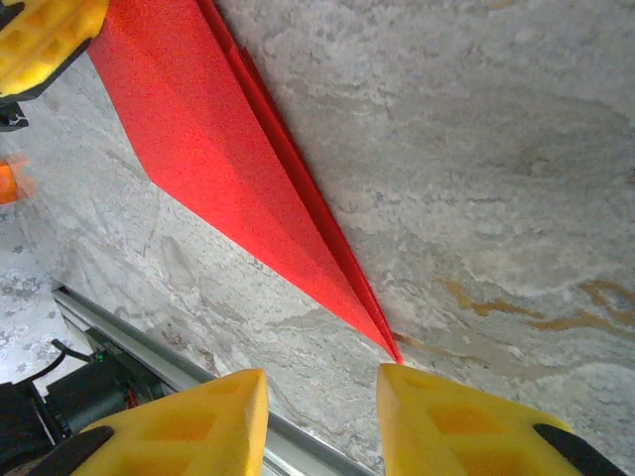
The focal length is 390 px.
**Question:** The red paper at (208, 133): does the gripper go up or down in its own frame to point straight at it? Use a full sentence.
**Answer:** To aim directly at the red paper at (208, 133), the end effector must shift, in its own frame, up.

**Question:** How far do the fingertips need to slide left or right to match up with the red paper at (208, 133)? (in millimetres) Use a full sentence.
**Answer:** The off-center distance of the red paper at (208, 133) from the gripper centerline is 37 mm to the left.

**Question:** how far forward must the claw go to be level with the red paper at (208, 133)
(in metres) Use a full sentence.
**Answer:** Along where the gripper points, the separation between its tips and the red paper at (208, 133) is 0.060 m.

